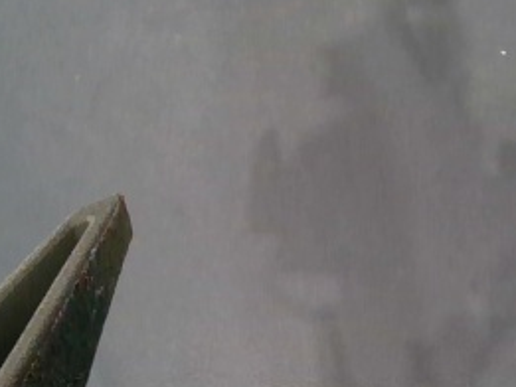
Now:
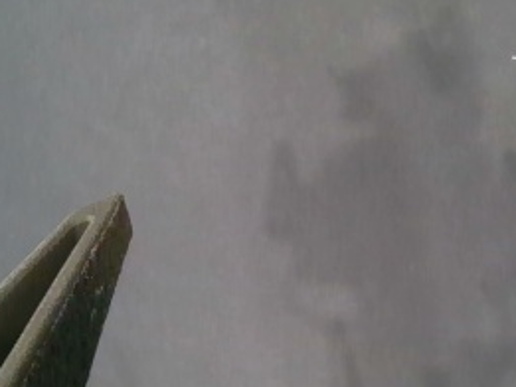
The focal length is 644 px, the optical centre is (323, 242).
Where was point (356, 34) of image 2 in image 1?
[339, 29]
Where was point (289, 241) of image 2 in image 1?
[274, 244]
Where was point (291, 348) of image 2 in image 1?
[278, 352]
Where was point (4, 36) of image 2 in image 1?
out of view
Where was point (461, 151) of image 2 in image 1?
[450, 149]
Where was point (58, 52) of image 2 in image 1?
[26, 50]
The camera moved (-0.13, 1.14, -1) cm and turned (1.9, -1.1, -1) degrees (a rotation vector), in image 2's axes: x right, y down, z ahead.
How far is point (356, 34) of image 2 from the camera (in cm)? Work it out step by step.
In image 1: (339, 29)
Lens distortion: small
With the camera's turn undone = (339, 29) rotated by (-1.9, 1.1, 1) degrees = (355, 53)
Disparity in y = 53 - 34 = 19 px
Pixels from centre = 53 - 242 = -189 px
Depth = (focal length * move down - pixels from centre * move ahead) / disparity = (644 * 1.14 - (-189) * (-1)) / 19 = (734.16 - 189) / 19 = 545.16 / 19 = 28.7 cm
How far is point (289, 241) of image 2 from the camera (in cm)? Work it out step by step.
In image 1: (274, 244)
Lens distortion: small
With the camera's turn undone = (274, 244) rotated by (-1.9, 1.1, 1) degrees = (286, 265)
Disparity in y = 265 - 241 = 24 px
Pixels from centre = 265 - 242 = 23 px
Depth = (focal length * move down - pixels from centre * move ahead) / disparity = (644 * 1.14 - 23 * (-1)) / 24 = (734.16 - (-23)) / 24 = 757.16 / 24 = 31.5 cm
